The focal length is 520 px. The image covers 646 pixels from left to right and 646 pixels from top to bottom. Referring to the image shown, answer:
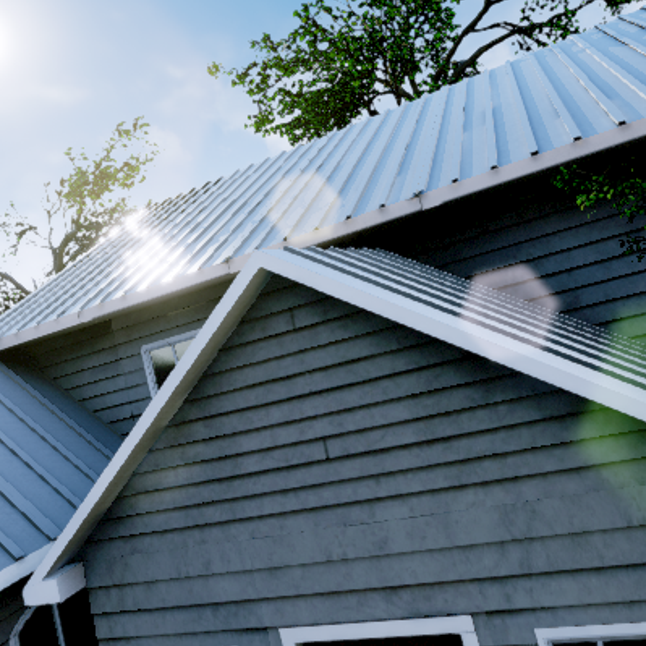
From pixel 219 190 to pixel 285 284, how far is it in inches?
357

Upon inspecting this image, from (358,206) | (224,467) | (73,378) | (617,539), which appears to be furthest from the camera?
(73,378)

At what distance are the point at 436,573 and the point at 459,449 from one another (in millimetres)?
1005

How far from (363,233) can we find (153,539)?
421cm

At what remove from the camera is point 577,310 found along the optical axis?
6.22 metres

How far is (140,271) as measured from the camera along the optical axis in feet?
31.2

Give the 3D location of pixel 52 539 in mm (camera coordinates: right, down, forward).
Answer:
(-3393, 2691, 7627)

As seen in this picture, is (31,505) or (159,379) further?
(159,379)

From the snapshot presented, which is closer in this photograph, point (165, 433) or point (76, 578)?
point (165, 433)

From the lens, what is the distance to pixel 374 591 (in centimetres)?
455

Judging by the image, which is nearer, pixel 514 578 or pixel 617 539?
pixel 617 539

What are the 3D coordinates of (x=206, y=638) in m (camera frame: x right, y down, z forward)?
(-1.02, 2.83, 5.38)

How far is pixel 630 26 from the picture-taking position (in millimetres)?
8476

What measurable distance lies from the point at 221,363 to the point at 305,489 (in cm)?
134

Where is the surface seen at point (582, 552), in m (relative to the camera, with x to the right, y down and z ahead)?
(1.87, 1.63, 3.76)

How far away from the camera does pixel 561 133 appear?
581 cm

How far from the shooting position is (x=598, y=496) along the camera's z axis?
12.0 feet

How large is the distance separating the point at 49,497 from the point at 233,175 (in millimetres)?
8479

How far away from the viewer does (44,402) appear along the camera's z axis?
9.78 m

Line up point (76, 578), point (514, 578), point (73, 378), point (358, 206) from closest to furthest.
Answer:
point (514, 578)
point (76, 578)
point (358, 206)
point (73, 378)

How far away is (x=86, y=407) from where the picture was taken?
33.1 ft

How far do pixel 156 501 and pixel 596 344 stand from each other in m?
4.52

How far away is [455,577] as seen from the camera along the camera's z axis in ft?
13.8
